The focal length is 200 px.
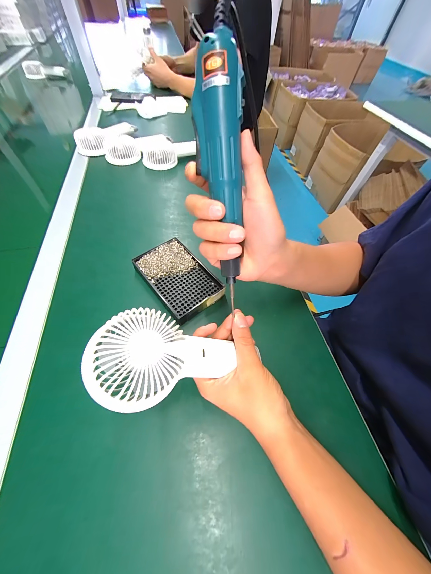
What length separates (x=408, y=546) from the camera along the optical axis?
0.163 metres

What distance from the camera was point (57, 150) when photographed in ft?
4.578

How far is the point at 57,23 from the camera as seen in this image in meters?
1.329

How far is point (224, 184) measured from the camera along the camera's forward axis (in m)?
0.183

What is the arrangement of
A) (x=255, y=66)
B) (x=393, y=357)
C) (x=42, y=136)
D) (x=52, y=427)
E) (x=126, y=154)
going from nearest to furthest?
1. (x=52, y=427)
2. (x=393, y=357)
3. (x=126, y=154)
4. (x=255, y=66)
5. (x=42, y=136)

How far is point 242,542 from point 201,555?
38 mm

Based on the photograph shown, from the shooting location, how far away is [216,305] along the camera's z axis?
32.2 cm

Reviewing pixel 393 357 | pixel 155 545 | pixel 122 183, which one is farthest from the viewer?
pixel 122 183

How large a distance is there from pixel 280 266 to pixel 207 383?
0.147m

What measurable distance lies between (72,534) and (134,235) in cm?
38.9

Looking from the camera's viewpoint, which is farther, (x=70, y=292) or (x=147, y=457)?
(x=70, y=292)

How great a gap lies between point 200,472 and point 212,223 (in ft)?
0.847

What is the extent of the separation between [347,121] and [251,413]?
2088mm

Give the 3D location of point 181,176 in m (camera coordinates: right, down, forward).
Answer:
(-0.086, -0.277, 0.500)

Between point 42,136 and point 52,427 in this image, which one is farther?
point 42,136

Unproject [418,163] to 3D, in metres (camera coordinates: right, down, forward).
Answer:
(1.244, -0.757, 1.227)

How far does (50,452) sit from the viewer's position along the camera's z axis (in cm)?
21.4

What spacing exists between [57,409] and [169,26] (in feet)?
7.662

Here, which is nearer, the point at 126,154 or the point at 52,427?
the point at 52,427

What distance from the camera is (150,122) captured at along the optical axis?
655 mm

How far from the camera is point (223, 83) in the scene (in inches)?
6.45

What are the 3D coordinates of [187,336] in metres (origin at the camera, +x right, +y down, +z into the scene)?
(-0.030, 0.052, 0.211)

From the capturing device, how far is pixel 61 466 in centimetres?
20.9
